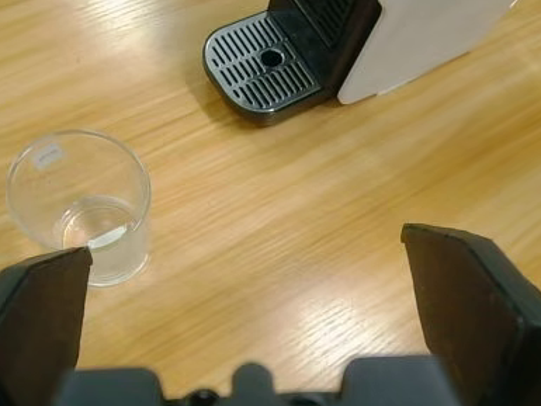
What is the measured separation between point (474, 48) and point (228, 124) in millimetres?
271

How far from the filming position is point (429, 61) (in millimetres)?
408

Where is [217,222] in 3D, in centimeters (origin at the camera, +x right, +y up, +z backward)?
(-4.1, -1.5, -31.8)

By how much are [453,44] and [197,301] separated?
1.044 feet

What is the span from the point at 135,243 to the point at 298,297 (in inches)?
4.98

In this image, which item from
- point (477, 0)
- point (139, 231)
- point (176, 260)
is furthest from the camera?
point (477, 0)

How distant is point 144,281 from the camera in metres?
0.28

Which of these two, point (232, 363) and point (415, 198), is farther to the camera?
point (415, 198)

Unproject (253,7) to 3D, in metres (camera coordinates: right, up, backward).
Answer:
(-0.017, 0.174, -0.416)

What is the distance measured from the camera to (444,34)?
0.38 meters

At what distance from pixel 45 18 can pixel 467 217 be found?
0.39 meters

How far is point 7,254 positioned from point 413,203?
316 millimetres

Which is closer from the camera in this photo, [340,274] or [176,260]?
[176,260]

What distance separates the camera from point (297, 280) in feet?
1.03

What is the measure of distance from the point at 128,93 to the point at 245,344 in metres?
0.22

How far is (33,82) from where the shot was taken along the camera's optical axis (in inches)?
13.05

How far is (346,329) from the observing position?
1.002ft

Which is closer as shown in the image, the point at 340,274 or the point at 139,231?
the point at 139,231

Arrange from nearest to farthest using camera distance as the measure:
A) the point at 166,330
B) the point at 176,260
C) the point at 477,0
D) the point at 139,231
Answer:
the point at 139,231, the point at 166,330, the point at 176,260, the point at 477,0

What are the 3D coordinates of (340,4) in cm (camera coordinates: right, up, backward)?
(4.6, 12.9, -31.0)

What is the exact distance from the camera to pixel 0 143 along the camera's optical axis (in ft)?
1.00

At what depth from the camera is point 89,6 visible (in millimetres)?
374

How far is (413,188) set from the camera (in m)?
0.37
